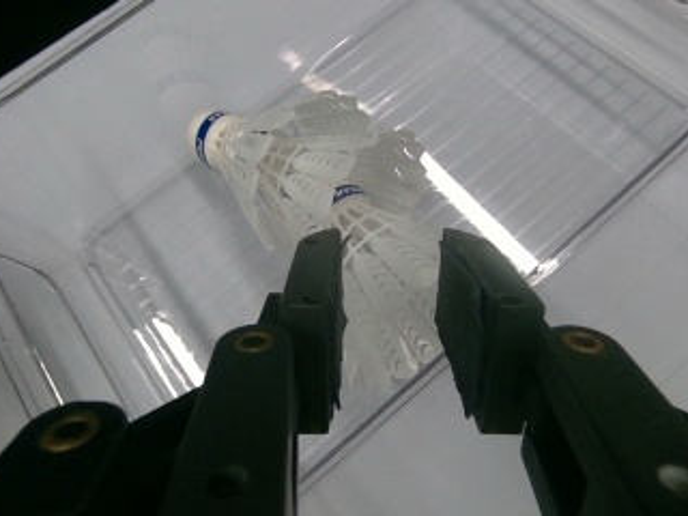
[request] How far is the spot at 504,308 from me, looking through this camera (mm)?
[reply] 72 mm
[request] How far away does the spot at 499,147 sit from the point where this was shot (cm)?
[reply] 20.6 cm
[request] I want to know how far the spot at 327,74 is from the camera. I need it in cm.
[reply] 23.5 cm
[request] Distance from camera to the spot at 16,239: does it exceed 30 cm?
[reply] no
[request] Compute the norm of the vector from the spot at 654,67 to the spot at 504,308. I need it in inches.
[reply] 8.0 in
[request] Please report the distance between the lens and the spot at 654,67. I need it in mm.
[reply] 209 mm
